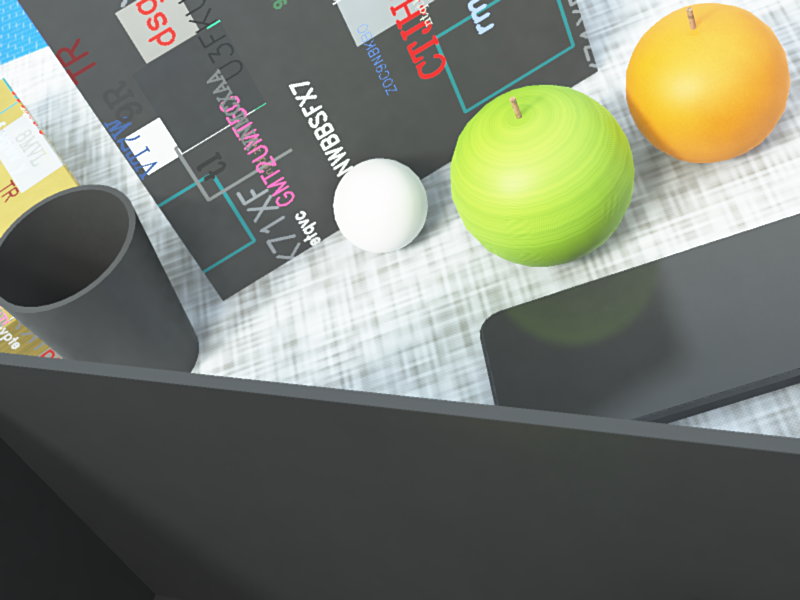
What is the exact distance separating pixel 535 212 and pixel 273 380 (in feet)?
0.48

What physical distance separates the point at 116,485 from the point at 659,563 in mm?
194

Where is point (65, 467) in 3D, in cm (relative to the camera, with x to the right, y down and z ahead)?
(-11.6, 5.8, 48.9)

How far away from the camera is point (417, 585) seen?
18.46 inches

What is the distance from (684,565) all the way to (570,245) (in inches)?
8.27

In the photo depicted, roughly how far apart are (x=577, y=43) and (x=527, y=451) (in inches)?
13.44

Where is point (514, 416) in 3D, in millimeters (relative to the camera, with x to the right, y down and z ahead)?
(29, 30, 358)

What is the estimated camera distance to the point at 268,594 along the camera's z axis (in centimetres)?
52.6

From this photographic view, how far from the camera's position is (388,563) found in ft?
1.51

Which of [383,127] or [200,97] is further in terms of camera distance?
[383,127]

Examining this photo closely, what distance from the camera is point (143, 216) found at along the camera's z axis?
72.9cm

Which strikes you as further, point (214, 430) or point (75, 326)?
point (75, 326)

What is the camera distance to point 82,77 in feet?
1.85

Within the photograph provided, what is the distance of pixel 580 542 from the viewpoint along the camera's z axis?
0.40 m

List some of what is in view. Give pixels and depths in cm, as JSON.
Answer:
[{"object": "ball", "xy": [380, 205], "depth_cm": 62.1}]

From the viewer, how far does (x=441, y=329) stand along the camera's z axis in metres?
0.61

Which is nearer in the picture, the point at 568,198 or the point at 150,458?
the point at 150,458

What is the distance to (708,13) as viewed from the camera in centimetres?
58.8
